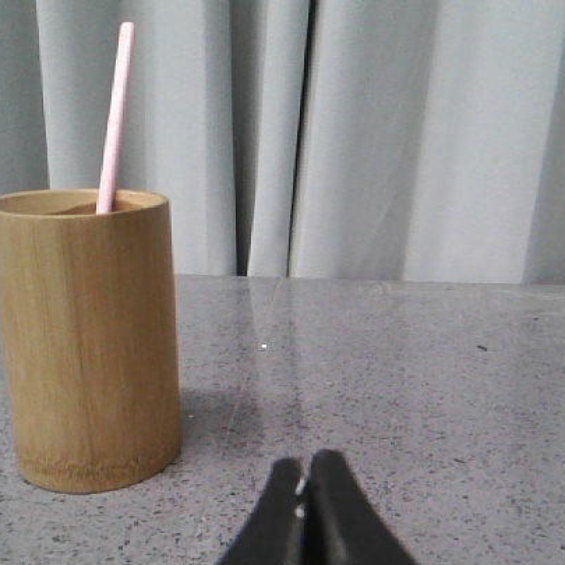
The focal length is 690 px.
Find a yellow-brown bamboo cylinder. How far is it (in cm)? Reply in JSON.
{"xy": [88, 339], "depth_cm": 29.2}
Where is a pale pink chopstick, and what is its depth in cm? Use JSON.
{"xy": [115, 115], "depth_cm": 35.5}
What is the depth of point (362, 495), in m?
0.097
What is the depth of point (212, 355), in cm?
48.8
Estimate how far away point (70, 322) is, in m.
0.288
